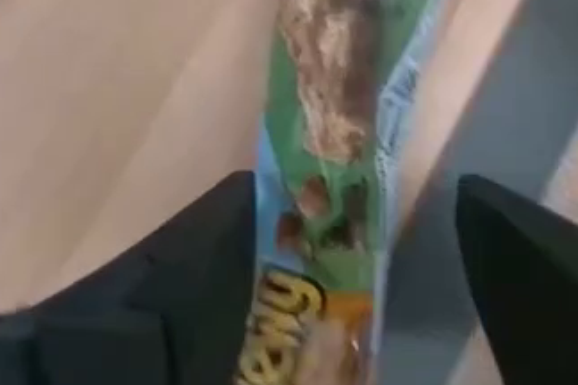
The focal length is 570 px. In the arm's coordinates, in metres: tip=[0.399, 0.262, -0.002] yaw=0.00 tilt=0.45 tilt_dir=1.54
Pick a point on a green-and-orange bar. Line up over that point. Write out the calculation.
Green-and-orange bar: at (343, 104)
Going straight down, the gripper lands at: (354, 212)
Gap right in the image ≈ -0.004 m
Gap up in the image ≈ 0.019 m
Image right, in the arm's axes = (cos(yaw), sin(yaw)) = (cos(0.00), sin(0.00)) = (1.000, 0.000)
Image up, in the arm's axes = (-sin(yaw), cos(yaw)) = (0.000, 1.000)
Move = gap right × image right + gap up × image up = -0.004 × (1.000, 0.000) + 0.019 × (0.000, 1.000) = (-0.004, 0.019) m
Goal = tip + move = (0.399, 0.262) + (-0.004, 0.019) = (0.395, 0.281) m
Distance to move = √((-0.004)² + 0.019²) = 0.019 m
Already lined up (within 0.02 m)? 0.019 < 0.02, so yes
